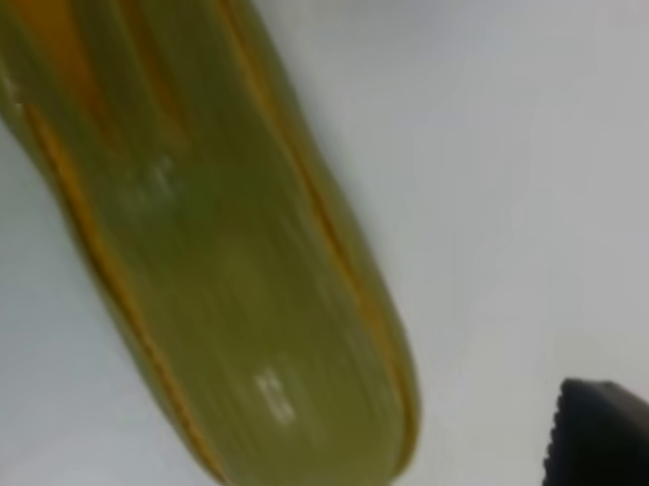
[request] From the hand camera, give the corn near (x=206, y=238)'s vertical offset from the gripper centerline. (in centimetres) A rough figure will do. Say it as you would aloud.
[reply] Up: one centimetre
[request] Tell me whether the jaws would still fall short of the corn near (x=206, y=238) once pushed 10 centimetres along their axis.
[reply] No
